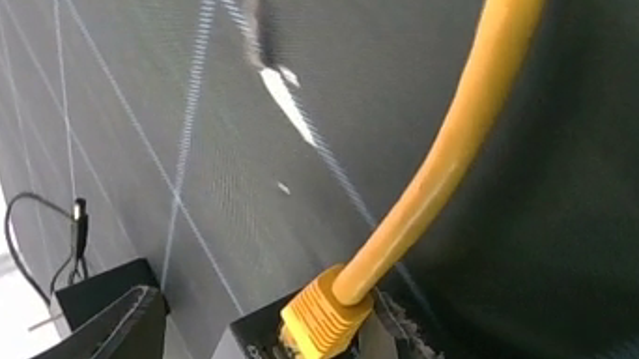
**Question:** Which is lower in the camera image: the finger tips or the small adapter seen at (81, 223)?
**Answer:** In the camera image, the finger tips appear lower than the small adapter seen at (81, 223).

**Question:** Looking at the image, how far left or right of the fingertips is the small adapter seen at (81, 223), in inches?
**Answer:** Looks like 3.5 in to the left.

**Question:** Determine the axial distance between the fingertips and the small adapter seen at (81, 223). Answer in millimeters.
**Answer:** Roughly 136 mm ahead of the tips.

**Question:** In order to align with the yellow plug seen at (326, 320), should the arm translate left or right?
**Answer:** Should be right.

